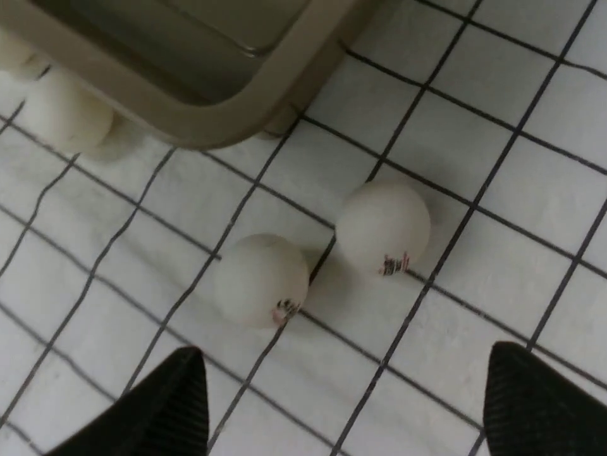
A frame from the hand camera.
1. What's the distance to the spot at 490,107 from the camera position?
11.0 in
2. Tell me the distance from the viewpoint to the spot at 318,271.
10.8 in
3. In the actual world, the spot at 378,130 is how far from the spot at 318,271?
3.0 in
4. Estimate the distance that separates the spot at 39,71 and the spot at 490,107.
10.3 in
